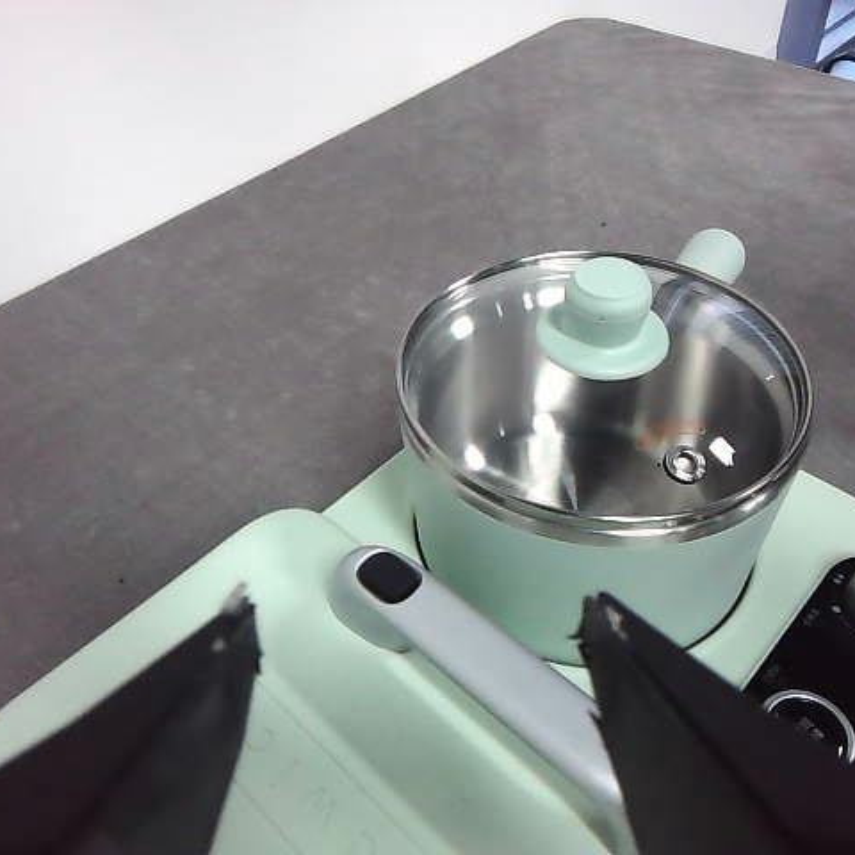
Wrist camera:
What's the biggest dimension of the lid at column 572, row 357?
(A) 8.2 centimeters
(B) 15.3 centimeters
=> (B) 15.3 centimeters
How far from the camera would you say the lid at column 572, row 357 is?
(A) 29.9 centimeters
(B) 16.5 centimeters
=> (A) 29.9 centimeters
